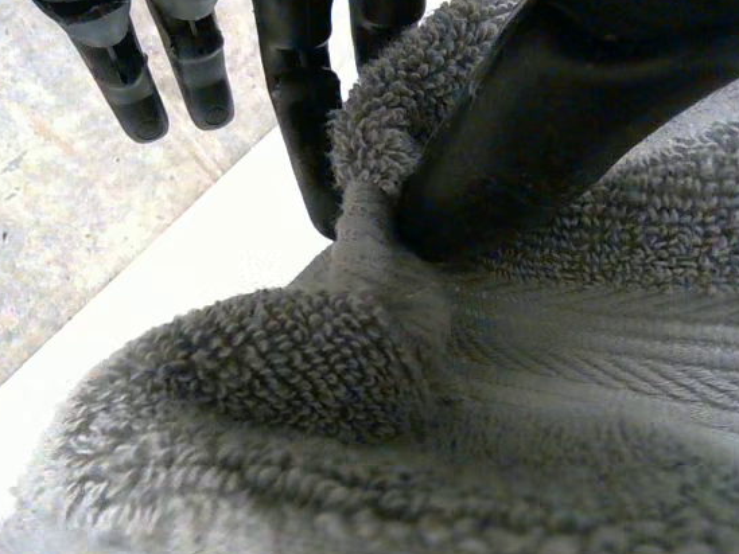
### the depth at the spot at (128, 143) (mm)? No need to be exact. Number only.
562

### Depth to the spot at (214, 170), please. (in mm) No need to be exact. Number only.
625

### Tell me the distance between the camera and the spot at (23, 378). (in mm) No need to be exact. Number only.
480

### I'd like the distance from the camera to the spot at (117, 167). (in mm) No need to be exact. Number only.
557

